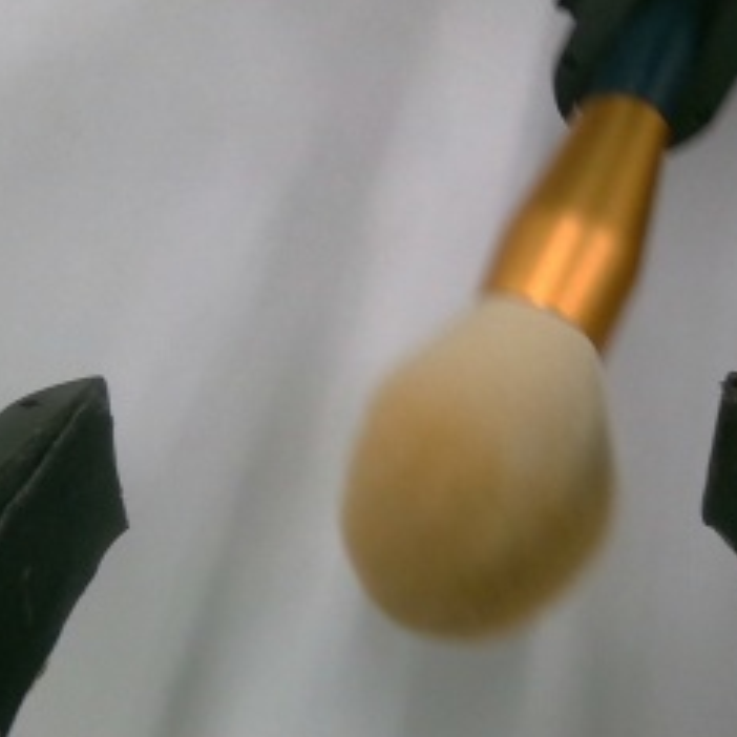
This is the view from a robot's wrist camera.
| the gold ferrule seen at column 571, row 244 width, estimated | 2 centimeters |
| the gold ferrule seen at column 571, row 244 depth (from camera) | 11 centimeters |
